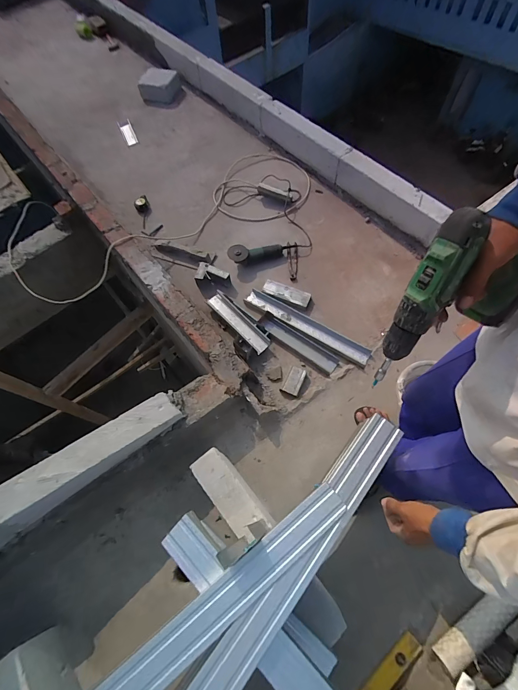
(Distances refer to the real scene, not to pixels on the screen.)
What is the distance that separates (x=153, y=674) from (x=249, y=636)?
17.7 cm

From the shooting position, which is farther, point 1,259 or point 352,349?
point 1,259

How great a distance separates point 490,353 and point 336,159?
1.495 meters

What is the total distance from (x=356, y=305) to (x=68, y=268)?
1445 millimetres

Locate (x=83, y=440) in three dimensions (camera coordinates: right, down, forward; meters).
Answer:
(-0.513, 0.277, 0.949)

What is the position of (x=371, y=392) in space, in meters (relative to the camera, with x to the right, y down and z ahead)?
(0.439, 0.185, 1.266)

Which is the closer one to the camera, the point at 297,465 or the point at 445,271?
the point at 445,271

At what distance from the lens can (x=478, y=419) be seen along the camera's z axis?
0.501 metres

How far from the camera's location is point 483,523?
0.387m

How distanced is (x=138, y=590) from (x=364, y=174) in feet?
6.341

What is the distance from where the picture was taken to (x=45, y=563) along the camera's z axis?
1033mm

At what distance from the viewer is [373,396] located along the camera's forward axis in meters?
1.262

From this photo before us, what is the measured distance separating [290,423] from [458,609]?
73.3 cm

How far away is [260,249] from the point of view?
152.5 cm

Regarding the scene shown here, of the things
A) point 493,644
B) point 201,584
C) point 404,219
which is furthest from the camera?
point 404,219

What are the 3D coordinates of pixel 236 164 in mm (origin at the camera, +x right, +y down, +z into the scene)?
(-127, -1000, 1805)

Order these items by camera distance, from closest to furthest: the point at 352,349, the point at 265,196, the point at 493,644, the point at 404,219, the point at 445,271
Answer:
1. the point at 445,271
2. the point at 493,644
3. the point at 352,349
4. the point at 404,219
5. the point at 265,196

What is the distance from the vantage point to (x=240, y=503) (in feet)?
3.197

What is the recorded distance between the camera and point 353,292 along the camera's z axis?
1490mm

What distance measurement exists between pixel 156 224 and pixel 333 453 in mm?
1347

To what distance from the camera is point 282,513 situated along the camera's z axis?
1.109 m

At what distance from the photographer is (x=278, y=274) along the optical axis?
156.5 cm
